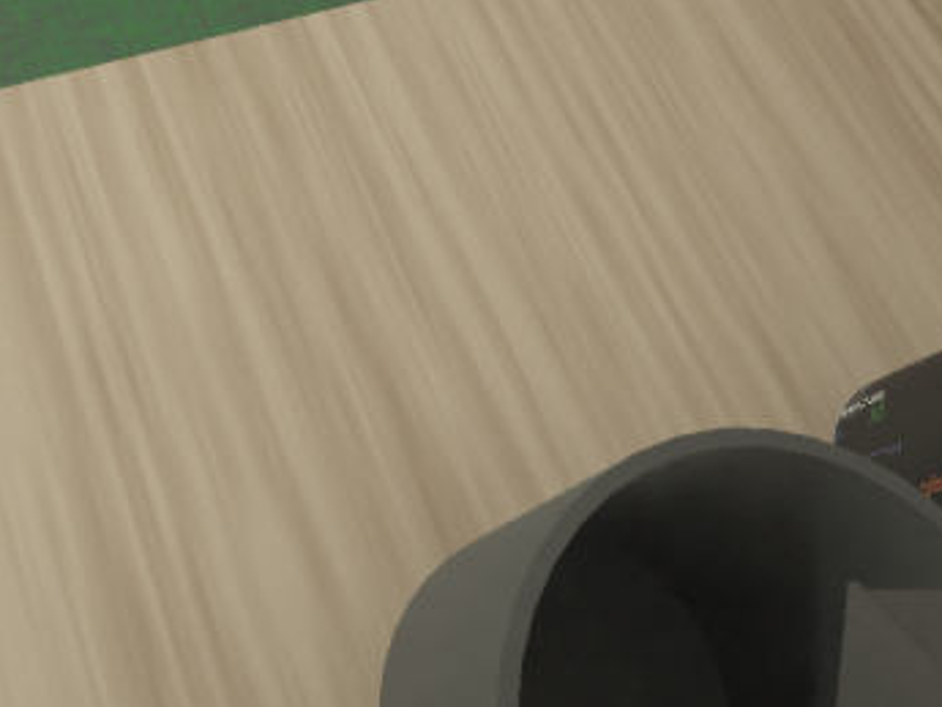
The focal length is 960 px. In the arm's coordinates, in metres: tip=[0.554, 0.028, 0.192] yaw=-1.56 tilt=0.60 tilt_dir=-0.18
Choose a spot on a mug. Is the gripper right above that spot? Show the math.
Mug: at (662, 621)
Going straight down, the gripper lands at: (231, 673)
Offset right in the image: about 0.104 m
Offset up in the image: about 0.012 m
Image right, in the arm's axes = (cos(yaw), sin(yaw)) = (cos(-1.56), sin(-1.56)) = (0.011, -1.000)
Image up, in the arm's axes = (-sin(yaw), cos(yaw)) = (1.000, 0.011)
Move = offset right * image right + offset up * image up = 0.104 * (0.011, -1.000) + 0.012 * (1.000, 0.011) = (0.013, -0.104) m
Goal = tip + move = (0.554, 0.028) + (0.013, -0.104) = (0.567, -0.076) m
Distance to move = sqrt(0.013^2 + (-0.104)^2) = 0.105 m
Lined up (within 0.02 m)? 0.105 >= 0.02, so no
